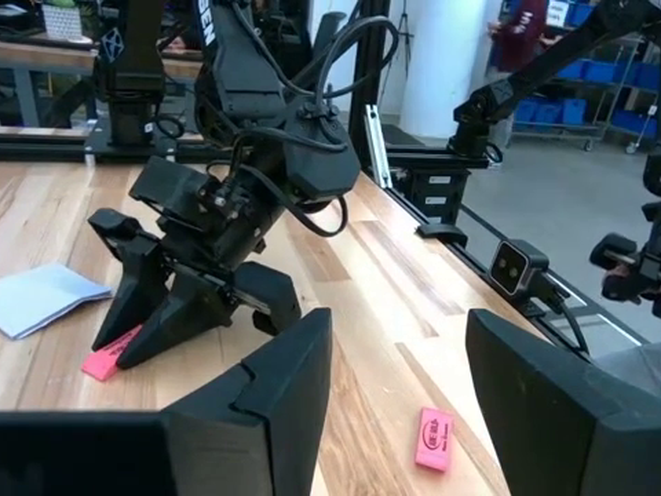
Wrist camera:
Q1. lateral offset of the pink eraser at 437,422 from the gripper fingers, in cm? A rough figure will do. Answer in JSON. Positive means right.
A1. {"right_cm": 4}

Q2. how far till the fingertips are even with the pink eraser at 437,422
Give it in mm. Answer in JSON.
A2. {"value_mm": 132}

